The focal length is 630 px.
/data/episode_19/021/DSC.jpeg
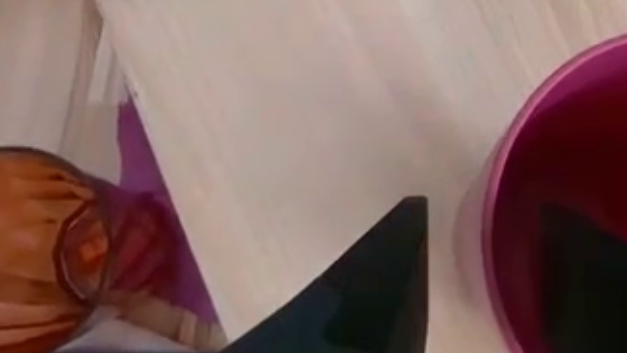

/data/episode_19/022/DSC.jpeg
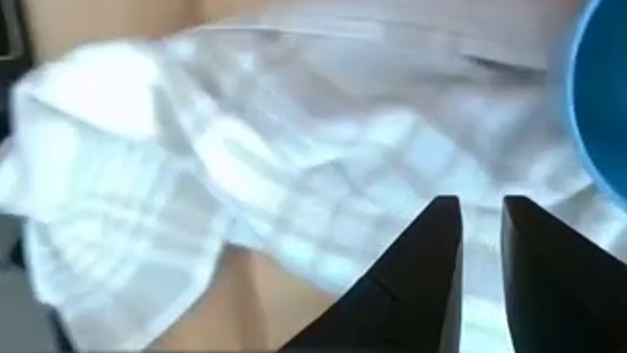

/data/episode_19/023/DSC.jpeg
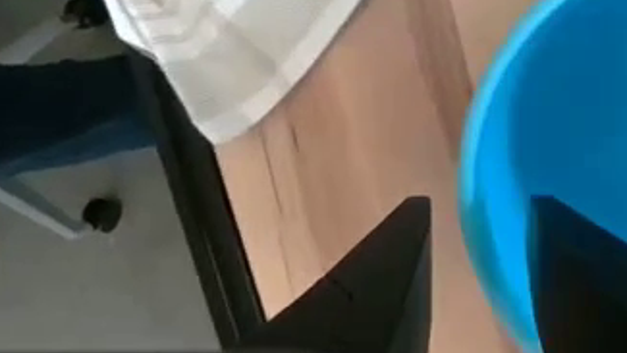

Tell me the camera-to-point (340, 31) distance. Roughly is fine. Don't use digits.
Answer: two hundred one millimetres
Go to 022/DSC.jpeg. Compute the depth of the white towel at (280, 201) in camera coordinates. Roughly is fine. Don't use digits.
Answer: two hundred sixty-three millimetres
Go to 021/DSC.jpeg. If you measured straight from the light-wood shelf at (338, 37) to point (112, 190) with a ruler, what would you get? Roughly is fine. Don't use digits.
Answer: one hundred thirty-two millimetres
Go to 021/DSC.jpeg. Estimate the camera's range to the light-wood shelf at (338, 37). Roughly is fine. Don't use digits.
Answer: two hundred forty-two millimetres
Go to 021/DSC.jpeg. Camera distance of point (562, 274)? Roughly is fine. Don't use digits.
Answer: eighty-three millimetres
